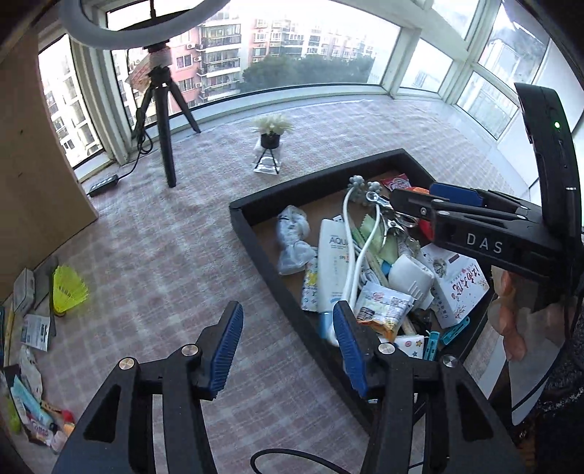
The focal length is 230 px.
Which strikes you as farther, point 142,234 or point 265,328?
point 142,234

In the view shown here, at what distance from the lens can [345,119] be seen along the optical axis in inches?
17.87

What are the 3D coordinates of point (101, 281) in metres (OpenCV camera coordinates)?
(-0.241, 0.044, 0.211)

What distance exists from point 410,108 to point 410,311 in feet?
2.486

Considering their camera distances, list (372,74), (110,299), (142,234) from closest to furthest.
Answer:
(110,299)
(142,234)
(372,74)

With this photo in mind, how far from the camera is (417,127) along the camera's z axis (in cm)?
52.2

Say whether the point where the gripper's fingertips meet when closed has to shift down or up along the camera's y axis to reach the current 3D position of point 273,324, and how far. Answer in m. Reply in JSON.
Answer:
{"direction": "down", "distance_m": 0.046}

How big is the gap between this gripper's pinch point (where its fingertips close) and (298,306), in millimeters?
66

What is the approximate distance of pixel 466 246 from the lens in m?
0.088

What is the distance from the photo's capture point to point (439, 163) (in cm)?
43.9

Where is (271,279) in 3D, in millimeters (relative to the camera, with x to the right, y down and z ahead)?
(-16, 30, 209)

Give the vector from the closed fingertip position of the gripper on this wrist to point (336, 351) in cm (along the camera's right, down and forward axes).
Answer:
(4.5, 6.1, 5.6)

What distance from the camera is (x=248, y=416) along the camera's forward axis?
0.570 ft

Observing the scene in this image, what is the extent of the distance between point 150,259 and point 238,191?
15.1 centimetres

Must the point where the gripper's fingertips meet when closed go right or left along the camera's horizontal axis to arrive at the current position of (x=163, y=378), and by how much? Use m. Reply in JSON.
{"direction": "left", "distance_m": 0.041}

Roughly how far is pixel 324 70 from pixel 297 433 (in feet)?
2.404

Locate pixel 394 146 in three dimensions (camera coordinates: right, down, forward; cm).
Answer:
(24.0, -22.7, 42.8)

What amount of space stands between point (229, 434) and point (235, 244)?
0.714ft

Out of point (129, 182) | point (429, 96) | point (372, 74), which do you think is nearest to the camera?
point (129, 182)

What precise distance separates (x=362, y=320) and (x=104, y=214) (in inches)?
14.98

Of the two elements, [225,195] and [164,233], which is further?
[225,195]

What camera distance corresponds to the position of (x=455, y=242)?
94mm

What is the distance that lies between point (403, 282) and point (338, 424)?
0.171m

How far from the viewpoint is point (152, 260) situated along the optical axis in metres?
0.237

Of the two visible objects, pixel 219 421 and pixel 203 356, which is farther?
pixel 219 421

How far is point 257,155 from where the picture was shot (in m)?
0.308

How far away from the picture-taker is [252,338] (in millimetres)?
215
